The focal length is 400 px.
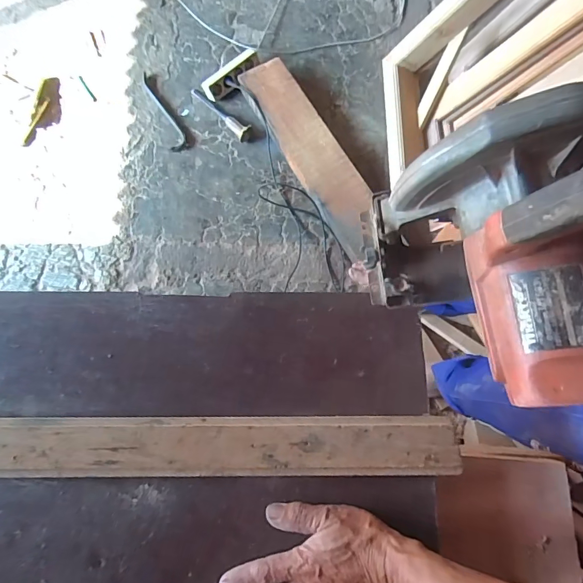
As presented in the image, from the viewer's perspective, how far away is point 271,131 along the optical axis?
1233 millimetres

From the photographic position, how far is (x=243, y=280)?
119.1 centimetres

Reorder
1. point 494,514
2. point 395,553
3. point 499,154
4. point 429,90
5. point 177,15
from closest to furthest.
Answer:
point 499,154 → point 395,553 → point 494,514 → point 429,90 → point 177,15

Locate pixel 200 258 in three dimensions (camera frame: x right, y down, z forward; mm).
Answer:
(-270, -97, 1196)

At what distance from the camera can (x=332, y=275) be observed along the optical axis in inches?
47.04

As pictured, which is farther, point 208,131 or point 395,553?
point 208,131

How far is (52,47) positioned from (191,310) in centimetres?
133.3

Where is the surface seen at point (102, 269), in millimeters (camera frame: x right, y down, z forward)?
(-554, -64, 1186)

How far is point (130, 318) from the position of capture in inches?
17.89

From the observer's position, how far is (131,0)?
52.74 inches

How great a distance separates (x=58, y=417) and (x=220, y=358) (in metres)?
0.178

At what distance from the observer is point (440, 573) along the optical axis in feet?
1.071

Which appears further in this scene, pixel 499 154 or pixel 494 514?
pixel 494 514

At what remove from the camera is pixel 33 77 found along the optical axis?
1279 mm

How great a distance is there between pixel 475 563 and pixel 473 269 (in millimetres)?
324

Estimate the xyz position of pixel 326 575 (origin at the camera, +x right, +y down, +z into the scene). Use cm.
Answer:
(3.2, 25.8, 36.8)

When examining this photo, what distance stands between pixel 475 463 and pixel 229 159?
1085 millimetres

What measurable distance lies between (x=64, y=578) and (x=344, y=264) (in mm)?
966

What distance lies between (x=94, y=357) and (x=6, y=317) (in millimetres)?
110

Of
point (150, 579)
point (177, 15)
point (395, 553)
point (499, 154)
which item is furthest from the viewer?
point (177, 15)

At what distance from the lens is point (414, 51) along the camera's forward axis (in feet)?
3.837

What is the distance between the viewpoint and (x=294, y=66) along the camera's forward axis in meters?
1.304

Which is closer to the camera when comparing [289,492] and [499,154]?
[499,154]
